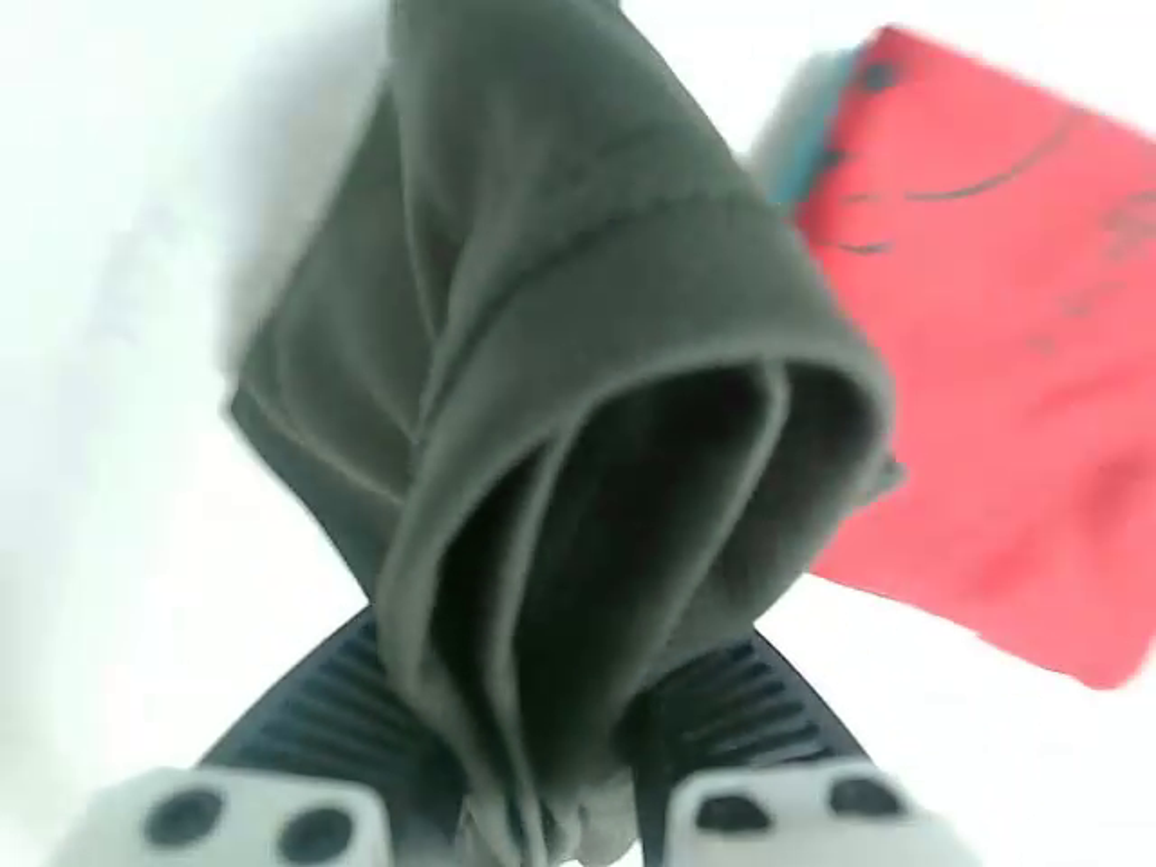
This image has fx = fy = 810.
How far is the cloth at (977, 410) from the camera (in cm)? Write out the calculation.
Actual size ≈ 15.5 cm
Endpoints: (977, 62), (977, 629)
Size in the image = 629 − 62 = 567 px
Depth = focal length × actual size / size in the image = 810 × 15.5 / 567 = 22.1 cm
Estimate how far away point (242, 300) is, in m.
0.232
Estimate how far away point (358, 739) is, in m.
0.086
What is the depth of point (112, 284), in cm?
22.7
